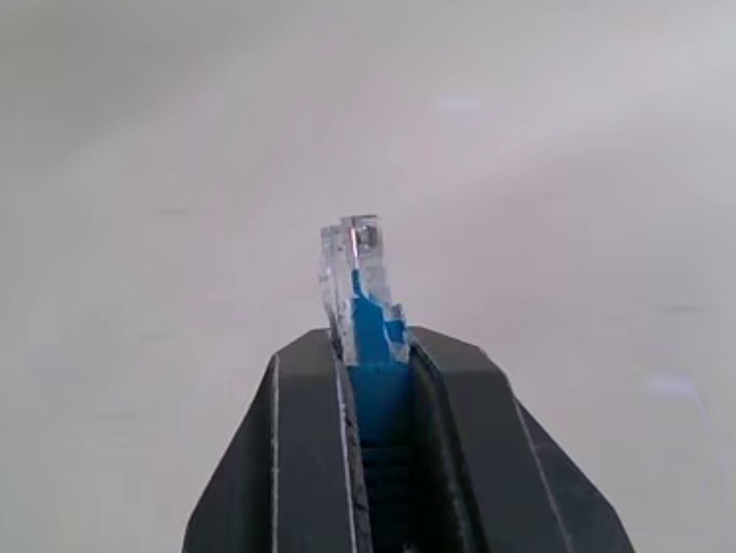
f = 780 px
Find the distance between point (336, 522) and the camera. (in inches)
2.4

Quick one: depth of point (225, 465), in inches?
2.7

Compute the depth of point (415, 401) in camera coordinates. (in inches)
3.2

